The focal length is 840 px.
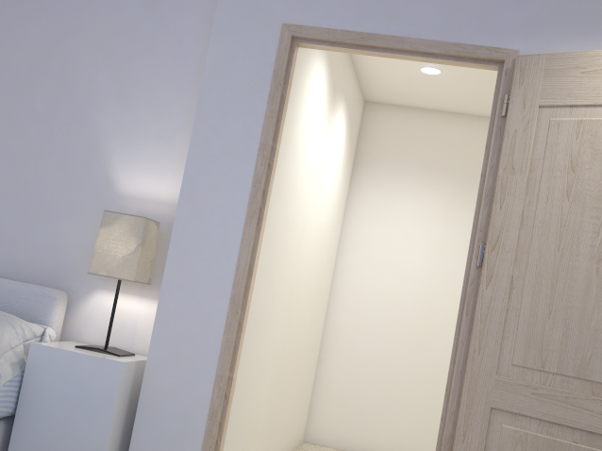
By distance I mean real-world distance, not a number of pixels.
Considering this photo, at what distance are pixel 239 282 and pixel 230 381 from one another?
391 mm

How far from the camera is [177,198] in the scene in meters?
3.70

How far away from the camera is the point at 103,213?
3.75 m

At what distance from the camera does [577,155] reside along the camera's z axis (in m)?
2.97

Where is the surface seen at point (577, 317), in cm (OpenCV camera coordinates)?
(93, 31, 286)

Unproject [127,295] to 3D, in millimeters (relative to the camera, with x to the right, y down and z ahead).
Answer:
(-769, 312, 3685)

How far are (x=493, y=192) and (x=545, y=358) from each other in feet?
2.16

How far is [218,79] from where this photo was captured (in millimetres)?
3423

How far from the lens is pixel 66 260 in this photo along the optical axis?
12.3 ft

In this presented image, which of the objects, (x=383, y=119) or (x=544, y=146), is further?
(x=383, y=119)

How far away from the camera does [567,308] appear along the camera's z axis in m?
2.89

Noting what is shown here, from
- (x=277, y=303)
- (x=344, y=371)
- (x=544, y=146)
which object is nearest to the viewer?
(x=544, y=146)

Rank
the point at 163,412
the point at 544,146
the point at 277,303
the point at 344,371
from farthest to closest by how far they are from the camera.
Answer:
the point at 344,371 → the point at 277,303 → the point at 163,412 → the point at 544,146

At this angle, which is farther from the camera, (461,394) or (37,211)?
(37,211)

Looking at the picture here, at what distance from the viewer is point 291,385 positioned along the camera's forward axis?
4972 millimetres

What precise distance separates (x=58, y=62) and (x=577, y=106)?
91.3 inches

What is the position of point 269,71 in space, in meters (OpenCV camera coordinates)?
(-0.13, -0.63, 3.39)

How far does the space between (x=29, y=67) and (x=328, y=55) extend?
1.53 m

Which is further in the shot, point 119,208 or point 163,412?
point 119,208

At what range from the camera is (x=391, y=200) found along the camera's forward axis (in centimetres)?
606

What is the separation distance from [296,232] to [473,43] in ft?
4.83

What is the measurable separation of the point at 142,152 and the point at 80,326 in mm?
830

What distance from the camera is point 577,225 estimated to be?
115 inches
